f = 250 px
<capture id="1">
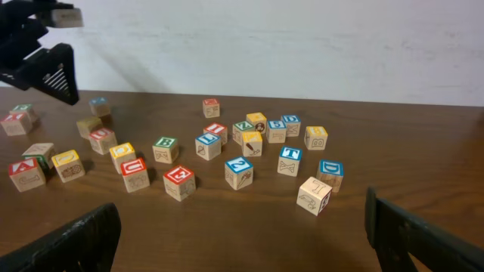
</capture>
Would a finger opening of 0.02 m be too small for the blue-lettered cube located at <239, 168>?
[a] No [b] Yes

[b] Yes

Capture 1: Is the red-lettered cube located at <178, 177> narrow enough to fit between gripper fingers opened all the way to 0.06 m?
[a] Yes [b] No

[a] Yes

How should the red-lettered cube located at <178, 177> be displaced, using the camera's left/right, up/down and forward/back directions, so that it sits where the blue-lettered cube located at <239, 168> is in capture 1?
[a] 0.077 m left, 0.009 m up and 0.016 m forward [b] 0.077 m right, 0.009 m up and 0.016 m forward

[b] 0.077 m right, 0.009 m up and 0.016 m forward

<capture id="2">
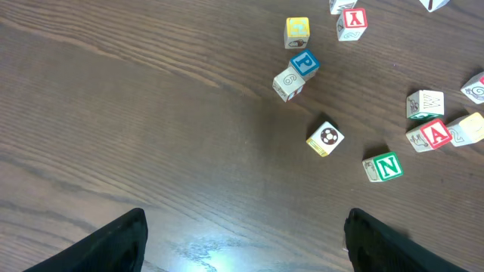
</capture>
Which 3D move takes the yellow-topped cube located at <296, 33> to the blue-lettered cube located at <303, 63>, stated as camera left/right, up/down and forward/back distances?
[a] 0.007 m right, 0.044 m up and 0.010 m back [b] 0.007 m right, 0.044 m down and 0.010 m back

[b] 0.007 m right, 0.044 m down and 0.010 m back

